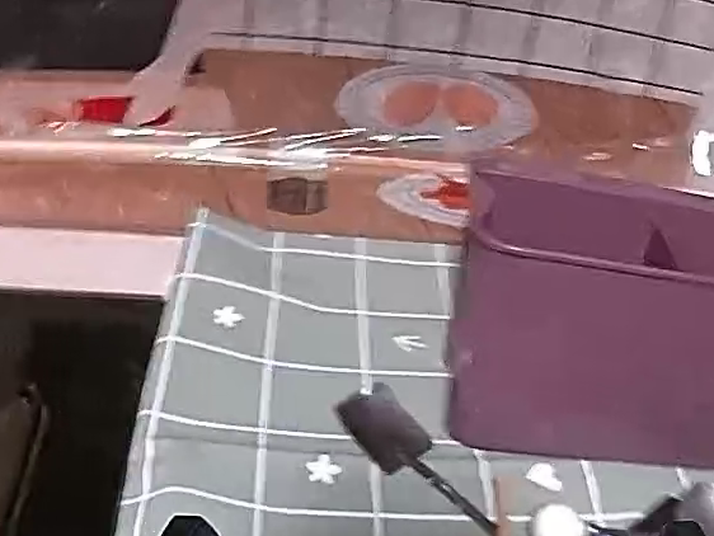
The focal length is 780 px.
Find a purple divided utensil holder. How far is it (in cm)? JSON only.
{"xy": [630, 321], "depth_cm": 31.9}
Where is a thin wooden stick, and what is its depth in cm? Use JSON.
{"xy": [503, 488], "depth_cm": 34.0}
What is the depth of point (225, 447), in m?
0.329
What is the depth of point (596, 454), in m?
0.361
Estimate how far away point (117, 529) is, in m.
0.286
